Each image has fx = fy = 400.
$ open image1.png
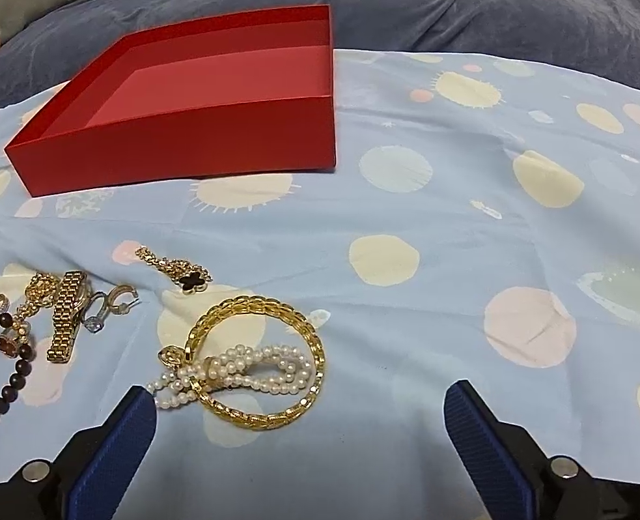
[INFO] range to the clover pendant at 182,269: 0.198 m
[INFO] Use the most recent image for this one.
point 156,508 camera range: 0.120 m
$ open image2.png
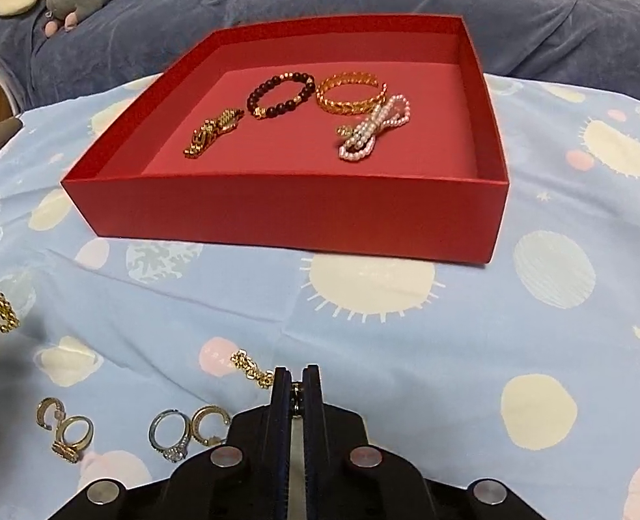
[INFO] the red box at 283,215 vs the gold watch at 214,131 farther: the gold watch
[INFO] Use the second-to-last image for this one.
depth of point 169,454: 0.136 m
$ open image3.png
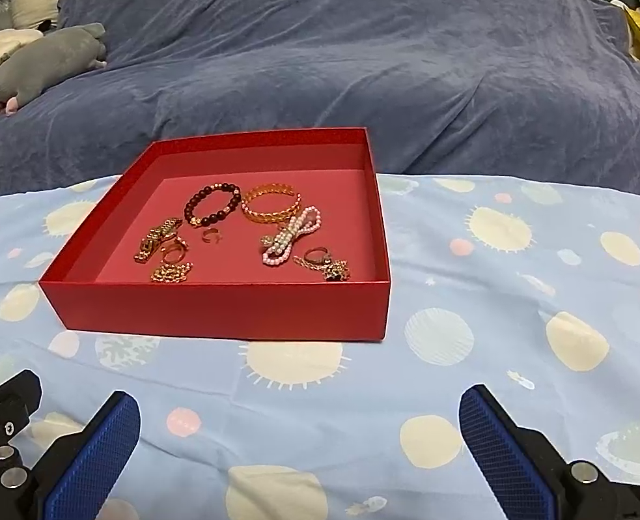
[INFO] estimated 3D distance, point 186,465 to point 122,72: 1.131 m
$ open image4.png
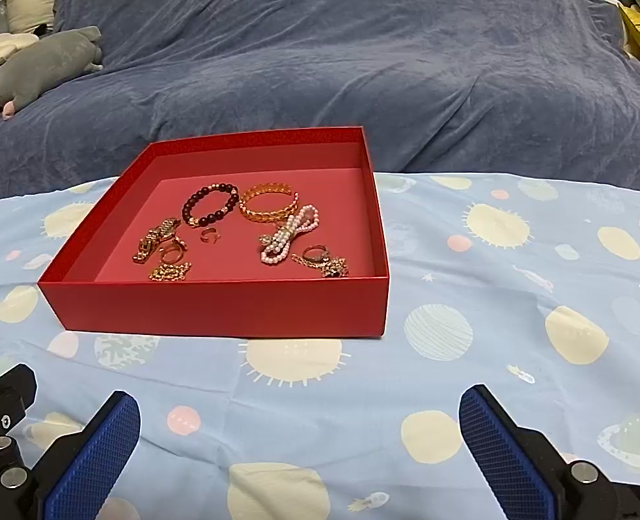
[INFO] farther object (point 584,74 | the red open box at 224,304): point 584,74
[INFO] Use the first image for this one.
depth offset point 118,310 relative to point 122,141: -0.043 m
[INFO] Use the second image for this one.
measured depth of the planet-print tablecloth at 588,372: 0.142 m
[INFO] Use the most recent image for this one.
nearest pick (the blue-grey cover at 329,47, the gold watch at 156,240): the gold watch
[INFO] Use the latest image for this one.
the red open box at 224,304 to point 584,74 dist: 1.117 m
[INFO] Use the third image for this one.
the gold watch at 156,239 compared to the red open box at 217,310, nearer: the red open box
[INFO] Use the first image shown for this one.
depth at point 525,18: 0.674 m
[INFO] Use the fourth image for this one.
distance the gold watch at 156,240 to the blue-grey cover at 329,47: 0.860 m
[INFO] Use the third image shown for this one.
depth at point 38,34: 1.027 m
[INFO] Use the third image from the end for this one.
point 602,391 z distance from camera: 0.135 m
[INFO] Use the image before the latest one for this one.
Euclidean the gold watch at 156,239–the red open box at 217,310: 0.136 m
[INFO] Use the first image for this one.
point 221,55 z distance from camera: 0.399 m
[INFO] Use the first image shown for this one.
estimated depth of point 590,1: 0.689 m
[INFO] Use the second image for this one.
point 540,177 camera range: 0.217 m
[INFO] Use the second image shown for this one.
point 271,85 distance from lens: 0.332 m
